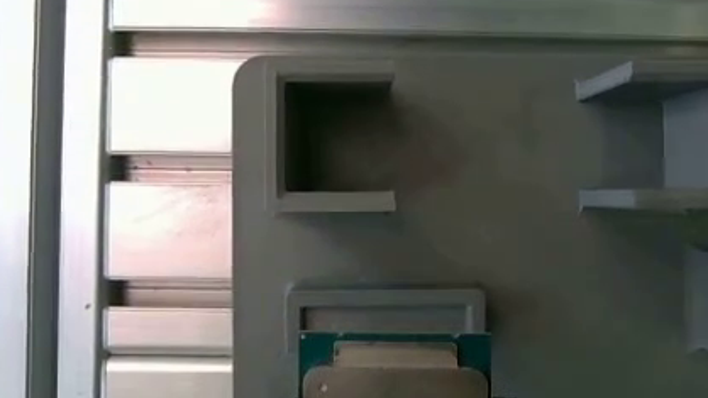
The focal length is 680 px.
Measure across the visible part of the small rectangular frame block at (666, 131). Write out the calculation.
Real size ≈ 3.8 cm
Edge pixels: (664, 61), (669, 210)
Size in the image = √((669 - 664)² + (210 - 61)²) = 149 px
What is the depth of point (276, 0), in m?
0.217
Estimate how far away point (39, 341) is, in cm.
21.4
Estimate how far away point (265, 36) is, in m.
0.217
